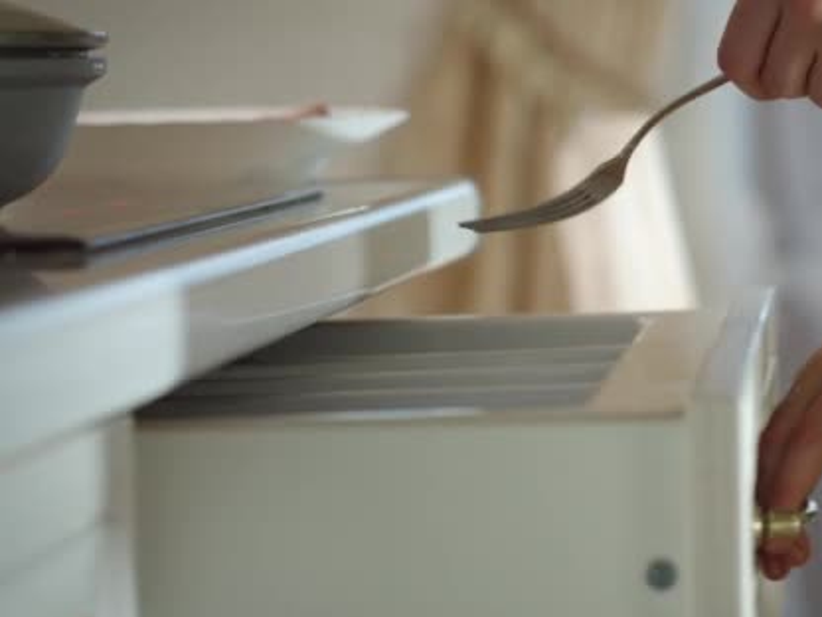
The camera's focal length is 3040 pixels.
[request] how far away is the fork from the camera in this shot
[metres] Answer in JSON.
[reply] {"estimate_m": 1.36}
